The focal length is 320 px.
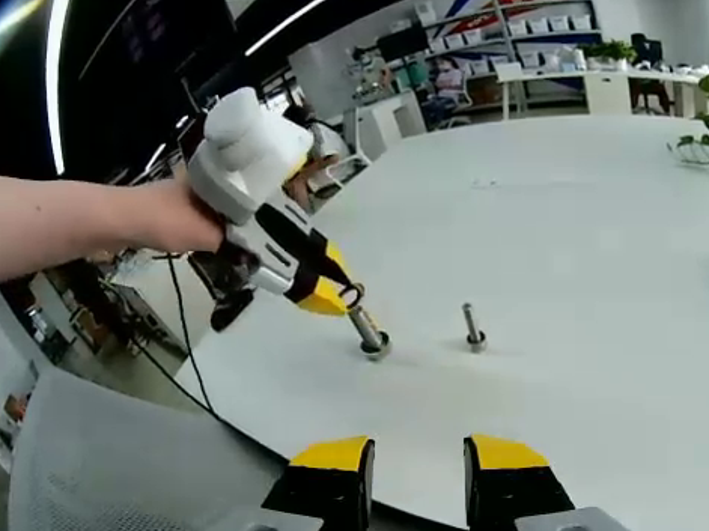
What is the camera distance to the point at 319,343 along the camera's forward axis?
1.390 feet

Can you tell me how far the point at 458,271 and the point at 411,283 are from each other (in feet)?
0.223

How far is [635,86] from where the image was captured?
2.179 metres

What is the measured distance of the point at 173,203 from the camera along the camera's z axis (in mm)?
209

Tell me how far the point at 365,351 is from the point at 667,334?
339 mm

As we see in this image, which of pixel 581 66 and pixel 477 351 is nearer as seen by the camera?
pixel 477 351

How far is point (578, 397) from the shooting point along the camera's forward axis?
0.674 feet

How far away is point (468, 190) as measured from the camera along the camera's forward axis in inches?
24.15

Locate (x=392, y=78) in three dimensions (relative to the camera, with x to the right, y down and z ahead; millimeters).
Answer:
(444, -2819, 4177)

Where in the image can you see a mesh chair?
(95, 525)

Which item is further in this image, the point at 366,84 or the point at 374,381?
the point at 366,84

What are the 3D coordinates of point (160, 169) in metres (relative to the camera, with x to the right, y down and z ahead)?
(-3.434, -1.730, 4.625)

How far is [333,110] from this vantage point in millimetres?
5195

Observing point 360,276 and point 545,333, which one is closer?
point 545,333

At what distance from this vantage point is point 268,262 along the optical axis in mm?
237

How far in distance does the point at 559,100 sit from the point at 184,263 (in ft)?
17.775

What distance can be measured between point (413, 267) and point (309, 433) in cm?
28.1

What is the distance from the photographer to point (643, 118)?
645 mm
